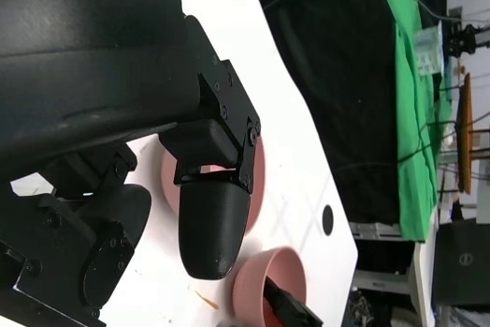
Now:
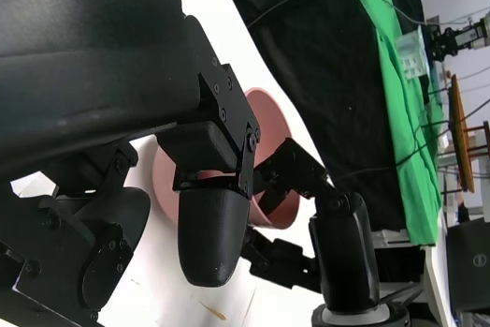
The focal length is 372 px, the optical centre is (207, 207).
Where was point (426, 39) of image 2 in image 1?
[446, 34]
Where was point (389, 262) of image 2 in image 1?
[378, 253]
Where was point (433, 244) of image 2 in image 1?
[423, 240]
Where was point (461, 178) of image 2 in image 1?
[459, 178]
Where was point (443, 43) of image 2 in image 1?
[462, 39]
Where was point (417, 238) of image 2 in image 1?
[408, 233]
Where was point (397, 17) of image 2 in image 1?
[419, 10]
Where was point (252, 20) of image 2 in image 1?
[270, 0]
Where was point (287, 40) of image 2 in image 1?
[304, 25]
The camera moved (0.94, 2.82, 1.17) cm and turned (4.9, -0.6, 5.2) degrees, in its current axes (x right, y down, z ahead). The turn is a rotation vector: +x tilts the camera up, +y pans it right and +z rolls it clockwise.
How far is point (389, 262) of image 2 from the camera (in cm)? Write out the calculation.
In image 1: (378, 253)
Lens distortion: small
Without the rotation = (378, 253) rotated by (-4.9, 0.6, -5.2) degrees = (390, 270)
Disparity in y = 270 - 262 = 8 px, too small to triangulate
Estimated depth ≈ 134.9 cm
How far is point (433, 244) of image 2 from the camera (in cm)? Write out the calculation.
In image 1: (423, 240)
Lens distortion: small
Without the rotation = (423, 240) rotated by (-4.9, 0.6, -5.2) degrees = (434, 252)
Disparity in y = 252 - 244 = 8 px, too small to triangulate
Estimated depth ≈ 110.7 cm
